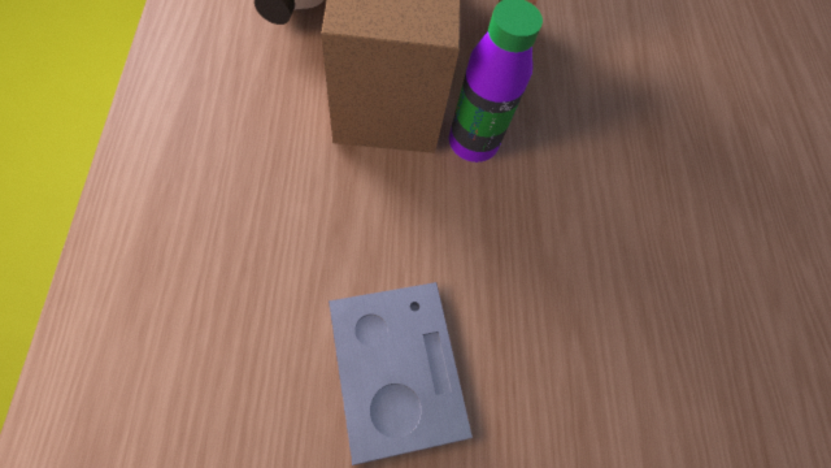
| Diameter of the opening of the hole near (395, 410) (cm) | 3.2 |
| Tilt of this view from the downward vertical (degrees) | 24 |
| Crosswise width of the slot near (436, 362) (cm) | 1.1 |
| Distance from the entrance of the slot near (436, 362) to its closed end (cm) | 0.4 |
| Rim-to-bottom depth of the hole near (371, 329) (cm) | 0.4 |
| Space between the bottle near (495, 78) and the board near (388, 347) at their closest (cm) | 11.2 |
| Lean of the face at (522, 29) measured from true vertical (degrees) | 88 |
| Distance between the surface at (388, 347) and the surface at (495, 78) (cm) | 18.8 |
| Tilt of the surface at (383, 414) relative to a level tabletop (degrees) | 0 |
